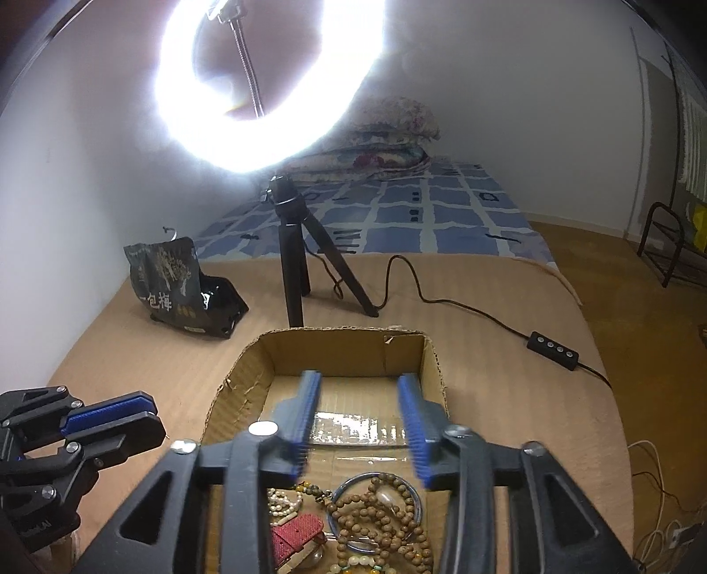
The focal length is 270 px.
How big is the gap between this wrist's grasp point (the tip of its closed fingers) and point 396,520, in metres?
0.127

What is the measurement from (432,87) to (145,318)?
1.470 meters

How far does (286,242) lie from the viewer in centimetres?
26.9

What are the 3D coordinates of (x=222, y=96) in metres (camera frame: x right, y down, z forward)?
(-0.135, -0.214, 0.189)

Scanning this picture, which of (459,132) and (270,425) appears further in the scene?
(459,132)

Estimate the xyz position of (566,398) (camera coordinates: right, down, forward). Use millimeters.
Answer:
(222, 97, 210)

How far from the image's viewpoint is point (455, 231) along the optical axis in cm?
54.5

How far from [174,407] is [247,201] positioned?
0.981 meters

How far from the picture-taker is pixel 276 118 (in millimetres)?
185

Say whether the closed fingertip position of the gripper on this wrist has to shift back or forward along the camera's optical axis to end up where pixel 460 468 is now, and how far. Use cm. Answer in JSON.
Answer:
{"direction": "back", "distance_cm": 6.7}

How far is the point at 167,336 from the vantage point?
37.1 cm

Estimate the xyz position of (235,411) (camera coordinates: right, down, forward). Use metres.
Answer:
(-0.106, 0.093, 0.212)

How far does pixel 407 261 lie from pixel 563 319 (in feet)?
0.871

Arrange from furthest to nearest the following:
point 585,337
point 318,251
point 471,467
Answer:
point 318,251, point 585,337, point 471,467

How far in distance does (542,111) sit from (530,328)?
4.671 ft

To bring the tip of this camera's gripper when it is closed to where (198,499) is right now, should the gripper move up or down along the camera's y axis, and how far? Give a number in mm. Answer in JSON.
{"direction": "down", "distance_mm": 18}

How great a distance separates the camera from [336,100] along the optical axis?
0.157 metres

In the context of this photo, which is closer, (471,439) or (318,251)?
(471,439)

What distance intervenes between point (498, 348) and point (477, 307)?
7.5 centimetres

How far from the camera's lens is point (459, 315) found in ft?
1.087

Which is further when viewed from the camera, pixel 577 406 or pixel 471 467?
pixel 577 406

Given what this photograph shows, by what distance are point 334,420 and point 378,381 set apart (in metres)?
0.058

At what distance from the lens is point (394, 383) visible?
260 millimetres

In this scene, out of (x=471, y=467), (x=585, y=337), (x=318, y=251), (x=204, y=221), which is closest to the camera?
(x=471, y=467)

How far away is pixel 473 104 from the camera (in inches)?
38.95

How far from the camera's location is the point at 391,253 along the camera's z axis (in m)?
0.469

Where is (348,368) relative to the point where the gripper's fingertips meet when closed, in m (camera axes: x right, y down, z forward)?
(-0.008, 0.025, 0.137)
